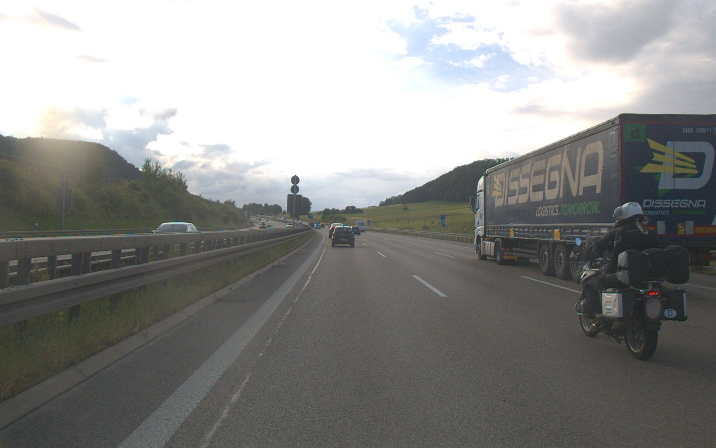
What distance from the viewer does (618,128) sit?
575 inches

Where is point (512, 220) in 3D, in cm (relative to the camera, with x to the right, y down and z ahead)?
(595, -13, 2374)

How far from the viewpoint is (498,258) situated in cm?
2604

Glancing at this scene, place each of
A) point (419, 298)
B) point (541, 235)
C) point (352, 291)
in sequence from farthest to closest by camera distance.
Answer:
point (541, 235)
point (352, 291)
point (419, 298)

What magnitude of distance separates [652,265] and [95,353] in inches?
237

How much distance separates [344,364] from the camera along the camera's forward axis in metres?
6.93

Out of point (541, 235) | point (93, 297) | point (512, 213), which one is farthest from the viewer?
point (512, 213)

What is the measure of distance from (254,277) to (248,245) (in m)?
2.52

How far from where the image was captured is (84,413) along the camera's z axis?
16.5 feet

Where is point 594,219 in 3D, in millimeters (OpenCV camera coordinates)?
(6136, -99, 15905)

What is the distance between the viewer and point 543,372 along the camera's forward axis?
660cm

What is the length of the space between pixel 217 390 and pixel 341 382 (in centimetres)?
124

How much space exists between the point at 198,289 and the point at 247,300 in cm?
111

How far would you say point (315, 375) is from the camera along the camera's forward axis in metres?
6.41

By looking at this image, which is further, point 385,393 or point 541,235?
point 541,235

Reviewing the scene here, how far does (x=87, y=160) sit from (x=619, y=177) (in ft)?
254

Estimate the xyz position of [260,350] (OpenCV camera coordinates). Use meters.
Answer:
(-1.20, 1.50, 7.64)

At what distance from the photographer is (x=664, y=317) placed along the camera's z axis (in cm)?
621

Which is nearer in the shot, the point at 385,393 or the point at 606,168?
the point at 385,393

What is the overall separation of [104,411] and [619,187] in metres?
12.8

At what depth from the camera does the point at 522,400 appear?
559 centimetres

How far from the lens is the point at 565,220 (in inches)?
707
